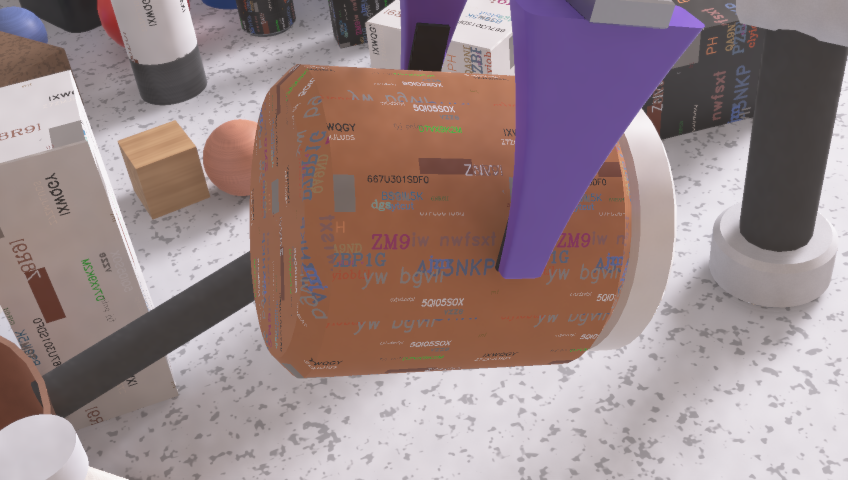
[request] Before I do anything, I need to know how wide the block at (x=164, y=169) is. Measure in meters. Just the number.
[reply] 0.052
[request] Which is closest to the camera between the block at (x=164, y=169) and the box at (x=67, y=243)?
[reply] box
